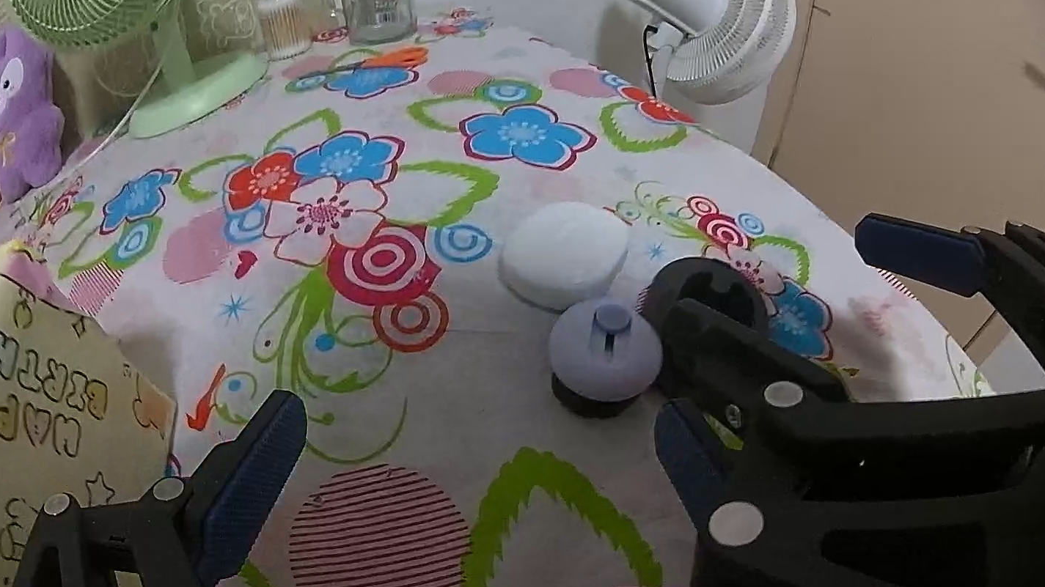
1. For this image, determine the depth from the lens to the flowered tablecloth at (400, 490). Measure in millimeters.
Approximately 131 millimeters.
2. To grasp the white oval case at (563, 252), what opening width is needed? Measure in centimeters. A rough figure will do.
5 centimeters wide.
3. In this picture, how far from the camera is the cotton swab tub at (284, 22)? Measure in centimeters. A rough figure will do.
The camera is 43 centimeters from the cotton swab tub at (284, 22).
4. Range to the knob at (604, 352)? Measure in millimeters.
Roughly 142 millimeters from the viewpoint.
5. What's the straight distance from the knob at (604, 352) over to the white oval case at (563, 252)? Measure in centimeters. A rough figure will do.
The distance is about 5 centimeters.
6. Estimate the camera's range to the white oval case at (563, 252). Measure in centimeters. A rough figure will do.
Looks like 17 centimeters.
